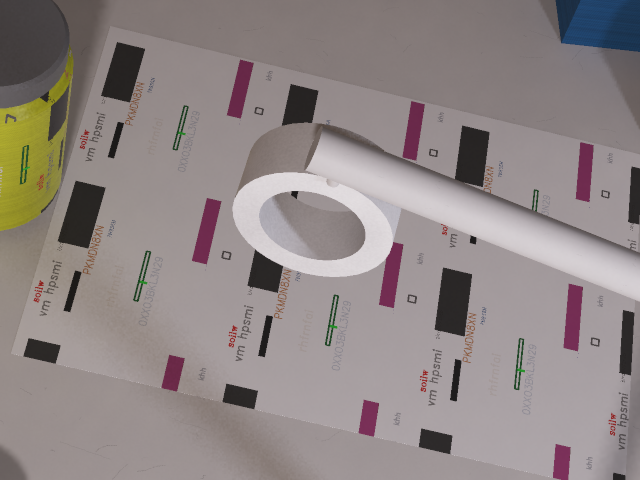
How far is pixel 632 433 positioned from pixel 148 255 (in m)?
0.252

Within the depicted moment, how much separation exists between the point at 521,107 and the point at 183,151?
0.631ft

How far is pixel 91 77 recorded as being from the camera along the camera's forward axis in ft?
3.000

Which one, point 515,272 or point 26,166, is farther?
point 515,272

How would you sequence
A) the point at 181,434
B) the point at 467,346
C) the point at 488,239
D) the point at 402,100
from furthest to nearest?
the point at 402,100 > the point at 467,346 > the point at 181,434 > the point at 488,239

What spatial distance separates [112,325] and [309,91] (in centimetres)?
18.4

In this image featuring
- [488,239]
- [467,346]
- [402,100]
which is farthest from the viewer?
[402,100]

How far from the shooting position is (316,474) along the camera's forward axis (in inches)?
31.79

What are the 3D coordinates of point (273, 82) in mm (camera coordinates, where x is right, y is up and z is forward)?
(-25, 84, 935)

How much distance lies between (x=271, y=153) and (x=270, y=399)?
33.8cm

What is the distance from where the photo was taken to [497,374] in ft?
2.811

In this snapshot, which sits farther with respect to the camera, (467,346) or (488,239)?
(467,346)

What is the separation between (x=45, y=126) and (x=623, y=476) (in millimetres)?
319

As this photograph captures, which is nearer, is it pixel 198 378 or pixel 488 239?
pixel 488 239

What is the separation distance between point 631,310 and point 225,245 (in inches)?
8.27

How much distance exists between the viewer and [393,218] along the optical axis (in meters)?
0.505

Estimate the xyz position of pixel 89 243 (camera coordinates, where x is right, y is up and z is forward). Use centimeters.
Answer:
(-11.3, -0.2, 85.6)

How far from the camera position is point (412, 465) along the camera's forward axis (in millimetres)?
819

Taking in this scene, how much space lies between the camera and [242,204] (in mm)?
510

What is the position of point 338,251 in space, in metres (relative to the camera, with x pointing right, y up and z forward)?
(0.006, -0.003, 0.523)

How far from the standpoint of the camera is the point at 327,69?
0.948 m

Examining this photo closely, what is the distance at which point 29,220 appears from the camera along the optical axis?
2.785ft

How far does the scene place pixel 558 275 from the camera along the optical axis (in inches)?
35.35
